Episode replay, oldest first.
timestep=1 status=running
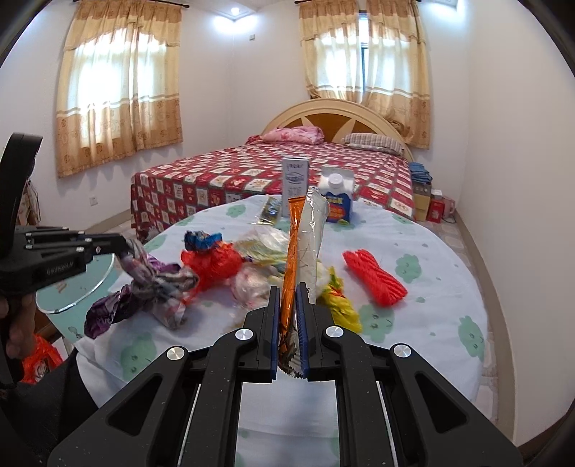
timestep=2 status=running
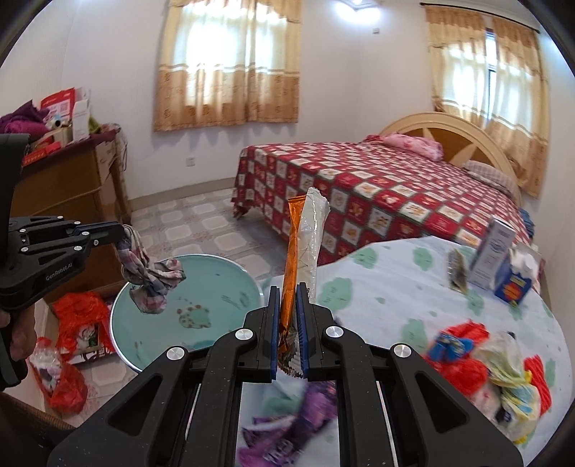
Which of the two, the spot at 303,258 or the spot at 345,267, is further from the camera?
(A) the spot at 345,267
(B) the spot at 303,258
(A) the spot at 345,267
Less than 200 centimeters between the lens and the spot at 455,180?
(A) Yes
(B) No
(A) Yes
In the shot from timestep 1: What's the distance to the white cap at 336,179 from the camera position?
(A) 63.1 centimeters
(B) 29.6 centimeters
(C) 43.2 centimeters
(C) 43.2 centimeters
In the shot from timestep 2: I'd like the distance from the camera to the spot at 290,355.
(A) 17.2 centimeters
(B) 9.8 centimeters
(B) 9.8 centimeters
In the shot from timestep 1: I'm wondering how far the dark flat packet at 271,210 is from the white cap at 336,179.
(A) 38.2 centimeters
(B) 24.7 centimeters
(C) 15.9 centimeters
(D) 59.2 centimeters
(C) 15.9 centimeters
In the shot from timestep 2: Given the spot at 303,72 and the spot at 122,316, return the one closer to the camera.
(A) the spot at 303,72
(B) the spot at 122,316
(B) the spot at 122,316
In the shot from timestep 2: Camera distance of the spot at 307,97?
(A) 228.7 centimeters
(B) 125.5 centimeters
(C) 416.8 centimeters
(A) 228.7 centimeters
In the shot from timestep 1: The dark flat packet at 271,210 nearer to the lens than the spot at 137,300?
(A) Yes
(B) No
(B) No
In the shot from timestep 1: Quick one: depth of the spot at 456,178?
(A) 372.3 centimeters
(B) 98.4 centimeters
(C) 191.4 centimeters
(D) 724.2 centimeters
(C) 191.4 centimeters
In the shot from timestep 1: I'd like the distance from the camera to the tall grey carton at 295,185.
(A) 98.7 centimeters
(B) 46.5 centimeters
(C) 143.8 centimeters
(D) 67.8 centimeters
(B) 46.5 centimeters
